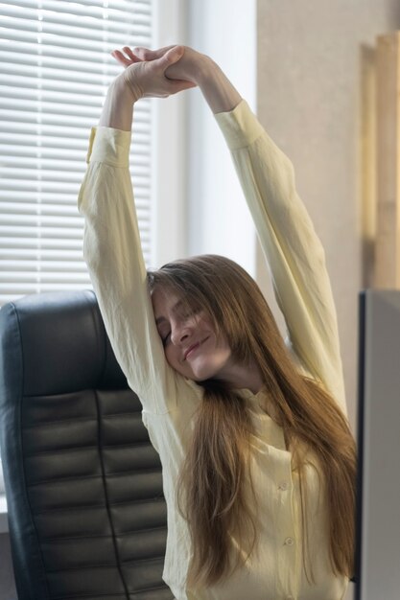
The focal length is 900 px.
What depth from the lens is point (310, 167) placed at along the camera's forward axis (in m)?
2.26

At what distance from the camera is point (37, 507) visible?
162 centimetres

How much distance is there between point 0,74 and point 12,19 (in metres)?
0.14

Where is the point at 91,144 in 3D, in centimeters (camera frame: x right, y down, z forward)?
(-18, -25, 145)

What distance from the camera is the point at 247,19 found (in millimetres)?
2156

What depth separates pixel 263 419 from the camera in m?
1.38

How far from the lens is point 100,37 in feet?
7.46

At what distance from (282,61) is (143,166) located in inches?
18.5

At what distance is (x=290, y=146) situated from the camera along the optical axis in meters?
2.21

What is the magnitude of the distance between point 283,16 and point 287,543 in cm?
136

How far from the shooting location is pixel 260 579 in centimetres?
131

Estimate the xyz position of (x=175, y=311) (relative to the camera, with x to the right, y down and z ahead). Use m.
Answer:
(-0.04, 0.02, 1.38)

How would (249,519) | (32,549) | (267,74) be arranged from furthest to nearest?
(267,74), (32,549), (249,519)

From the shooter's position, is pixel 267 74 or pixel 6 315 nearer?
pixel 6 315

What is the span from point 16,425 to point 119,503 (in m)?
0.26

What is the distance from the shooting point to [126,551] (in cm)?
170

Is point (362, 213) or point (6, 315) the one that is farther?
point (362, 213)

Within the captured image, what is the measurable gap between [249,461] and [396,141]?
1.24 meters

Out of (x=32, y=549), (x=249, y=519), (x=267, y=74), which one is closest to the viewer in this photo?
(x=249, y=519)

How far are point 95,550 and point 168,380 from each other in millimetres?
464

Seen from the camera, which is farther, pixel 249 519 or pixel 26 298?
pixel 26 298

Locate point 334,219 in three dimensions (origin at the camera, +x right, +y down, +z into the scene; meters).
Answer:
(0.35, -0.21, 2.33)

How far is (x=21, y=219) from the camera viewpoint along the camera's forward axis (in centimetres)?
218
